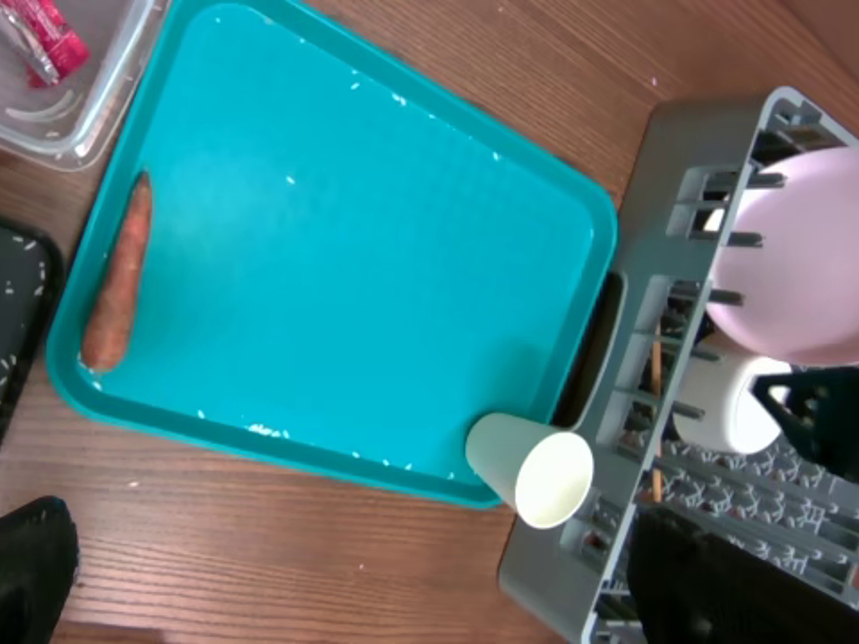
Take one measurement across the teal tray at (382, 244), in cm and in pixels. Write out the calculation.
Actual size ~ 30.3 cm
Opposite edges: (268, 460), (412, 71)
Size in the image = sqrt((412 - 268)**2 + (460 - 71)**2) = 415 px
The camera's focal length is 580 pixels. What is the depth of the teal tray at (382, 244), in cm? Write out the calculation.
Depth = focal length * actual size / size in the image = 580 * 30.3 / 415 = 42.3 cm
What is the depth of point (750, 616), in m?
0.067
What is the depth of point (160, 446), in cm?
40.9
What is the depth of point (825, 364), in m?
0.459
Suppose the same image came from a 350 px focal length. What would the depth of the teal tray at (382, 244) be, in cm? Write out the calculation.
Depth = focal length * actual size / size in the image = 350 * 30.3 / 415 = 25.6 cm
